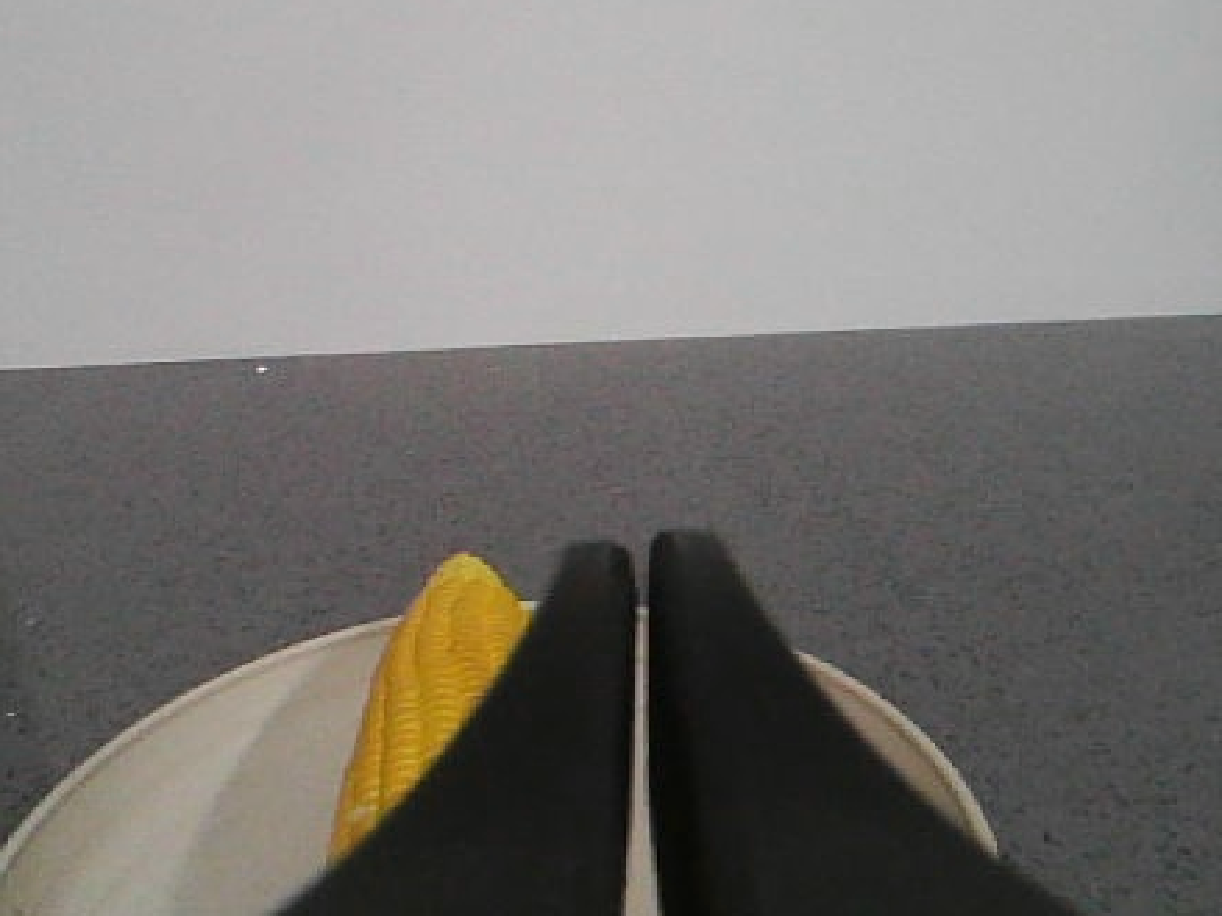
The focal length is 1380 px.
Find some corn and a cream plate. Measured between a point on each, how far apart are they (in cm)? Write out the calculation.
Corn: pixel (424, 691), depth ≈ 29.0 cm
Cream plate: pixel (109, 828), depth ≈ 30.0 cm
Offset across the image ≈ 7.6 cm
Depth offset = 30.0 − 29.0 = 1.0 cm
Straight-line distance = √(offset across the image² + depth offset²) = √(7.6² + 1.0²) = 7.7 cm
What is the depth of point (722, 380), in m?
0.620
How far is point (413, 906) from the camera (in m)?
0.063
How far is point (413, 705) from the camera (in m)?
0.288
